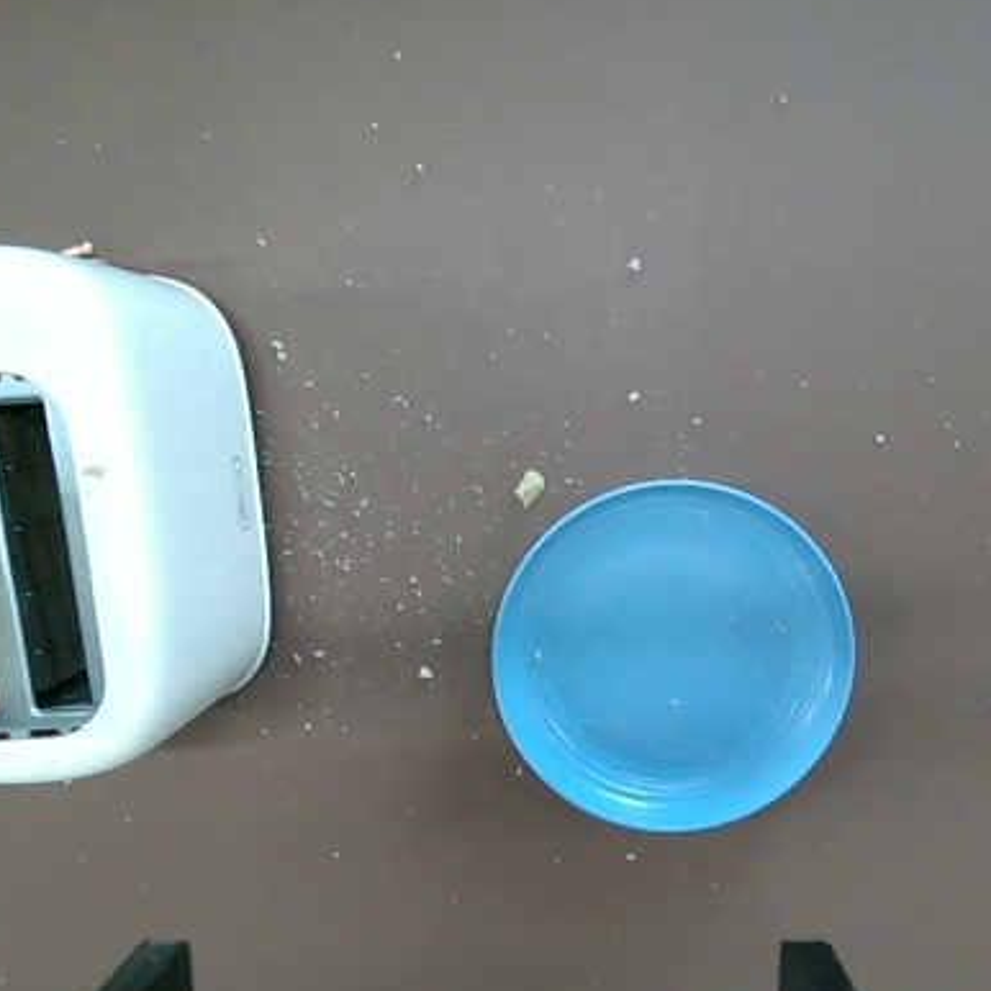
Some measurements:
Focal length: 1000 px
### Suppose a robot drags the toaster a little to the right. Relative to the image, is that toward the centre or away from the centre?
toward the centre

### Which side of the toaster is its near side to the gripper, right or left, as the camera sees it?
right

